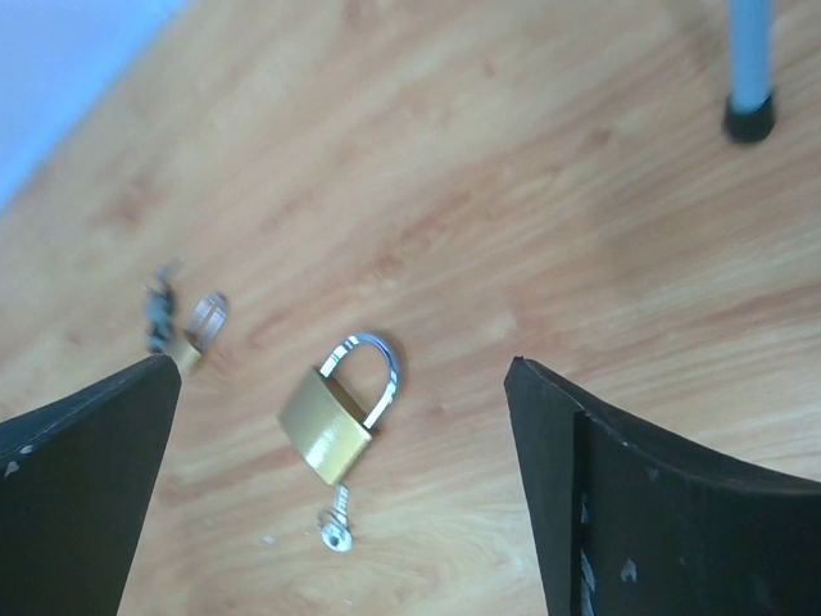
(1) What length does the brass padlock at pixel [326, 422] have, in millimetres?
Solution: 101mm
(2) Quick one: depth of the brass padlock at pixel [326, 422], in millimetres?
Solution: 375mm
